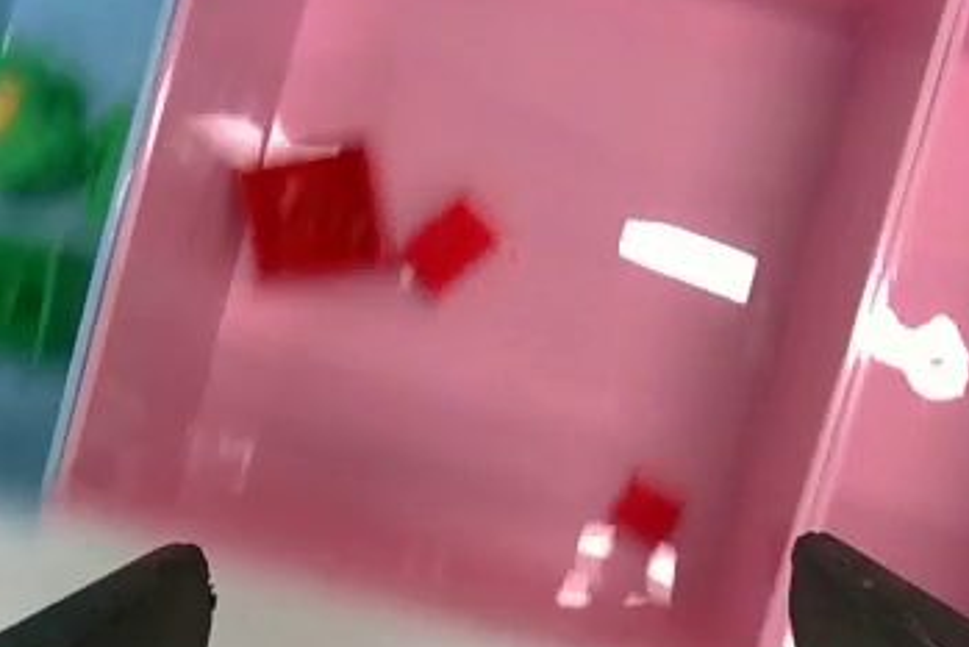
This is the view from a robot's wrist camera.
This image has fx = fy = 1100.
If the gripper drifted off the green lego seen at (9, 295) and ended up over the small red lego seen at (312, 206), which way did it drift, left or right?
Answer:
Right
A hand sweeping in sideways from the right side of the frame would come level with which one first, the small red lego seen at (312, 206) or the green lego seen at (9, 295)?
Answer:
The small red lego
